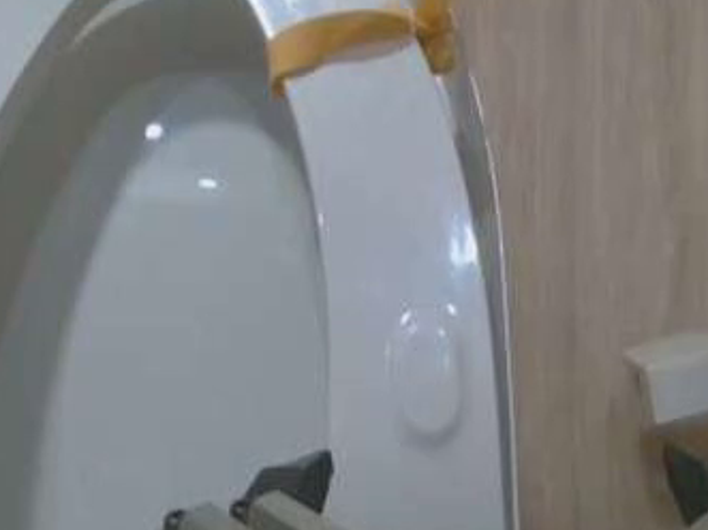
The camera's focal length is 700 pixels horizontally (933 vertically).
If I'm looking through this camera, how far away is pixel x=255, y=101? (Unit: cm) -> 43.3
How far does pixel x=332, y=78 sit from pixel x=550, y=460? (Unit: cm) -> 41.6
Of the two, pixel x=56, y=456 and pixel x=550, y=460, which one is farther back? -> pixel x=550, y=460
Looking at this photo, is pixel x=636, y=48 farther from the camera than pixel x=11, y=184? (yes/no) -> Yes
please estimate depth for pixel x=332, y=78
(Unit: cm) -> 37.9
